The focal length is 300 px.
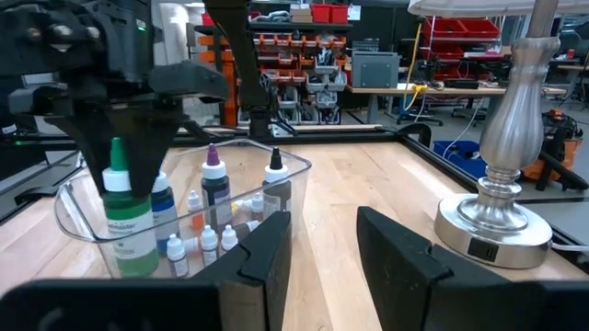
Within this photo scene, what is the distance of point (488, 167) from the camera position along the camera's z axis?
36.5cm

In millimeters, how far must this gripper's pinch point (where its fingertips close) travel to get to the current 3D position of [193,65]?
140

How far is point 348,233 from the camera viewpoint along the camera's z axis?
398 millimetres

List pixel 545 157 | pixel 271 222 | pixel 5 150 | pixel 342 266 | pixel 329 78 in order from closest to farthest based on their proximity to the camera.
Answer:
1. pixel 271 222
2. pixel 342 266
3. pixel 5 150
4. pixel 329 78
5. pixel 545 157

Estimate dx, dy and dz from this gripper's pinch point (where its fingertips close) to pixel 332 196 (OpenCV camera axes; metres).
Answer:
(0.052, 0.030, 0.386)

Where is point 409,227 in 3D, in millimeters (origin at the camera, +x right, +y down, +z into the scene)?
(160, 84, 414)

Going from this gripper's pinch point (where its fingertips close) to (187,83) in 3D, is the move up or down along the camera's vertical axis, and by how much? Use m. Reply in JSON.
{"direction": "up", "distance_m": 0.072}

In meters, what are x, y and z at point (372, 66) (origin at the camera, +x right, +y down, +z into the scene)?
(0.563, -0.733, 2.165)

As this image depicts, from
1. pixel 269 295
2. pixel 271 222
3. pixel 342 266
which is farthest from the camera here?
pixel 342 266

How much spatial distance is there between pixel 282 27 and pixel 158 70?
79.53 inches

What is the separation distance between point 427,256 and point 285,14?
2.23 m

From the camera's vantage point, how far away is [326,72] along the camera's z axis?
2.04 m

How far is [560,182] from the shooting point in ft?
8.13

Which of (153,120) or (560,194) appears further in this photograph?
(560,194)

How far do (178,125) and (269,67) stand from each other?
2.00 m

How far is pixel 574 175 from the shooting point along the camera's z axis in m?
2.36

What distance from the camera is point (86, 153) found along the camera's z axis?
0.23 metres

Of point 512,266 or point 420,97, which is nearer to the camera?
point 512,266

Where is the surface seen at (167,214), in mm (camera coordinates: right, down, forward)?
(-127, 47, 297)

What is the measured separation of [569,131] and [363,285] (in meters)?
2.93

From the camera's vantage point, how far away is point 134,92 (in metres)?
0.22

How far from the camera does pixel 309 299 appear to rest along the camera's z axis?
295mm

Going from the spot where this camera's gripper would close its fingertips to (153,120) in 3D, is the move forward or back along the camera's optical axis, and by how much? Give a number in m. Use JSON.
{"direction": "forward", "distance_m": 0.119}

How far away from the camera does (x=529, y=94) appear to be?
12.24 inches

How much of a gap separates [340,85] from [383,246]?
206.7 centimetres

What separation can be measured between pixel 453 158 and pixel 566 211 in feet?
2.83
